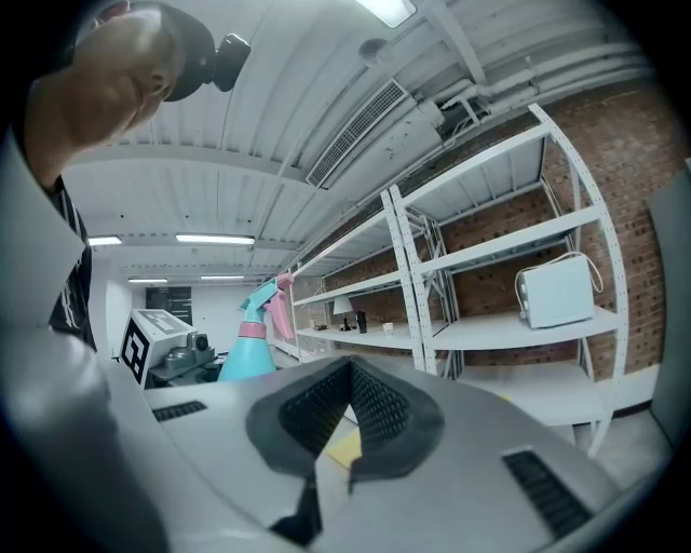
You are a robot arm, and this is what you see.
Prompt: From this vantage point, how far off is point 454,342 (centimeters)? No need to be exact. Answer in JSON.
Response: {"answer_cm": 72}

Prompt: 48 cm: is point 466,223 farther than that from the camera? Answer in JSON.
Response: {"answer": true}

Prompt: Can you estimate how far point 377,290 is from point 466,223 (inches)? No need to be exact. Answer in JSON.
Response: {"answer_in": 47}

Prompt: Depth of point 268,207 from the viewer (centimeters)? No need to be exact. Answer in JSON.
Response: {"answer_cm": 224}

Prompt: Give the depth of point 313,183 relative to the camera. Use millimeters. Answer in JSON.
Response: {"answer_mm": 1655}

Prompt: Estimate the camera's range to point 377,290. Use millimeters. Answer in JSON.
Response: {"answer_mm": 1957}

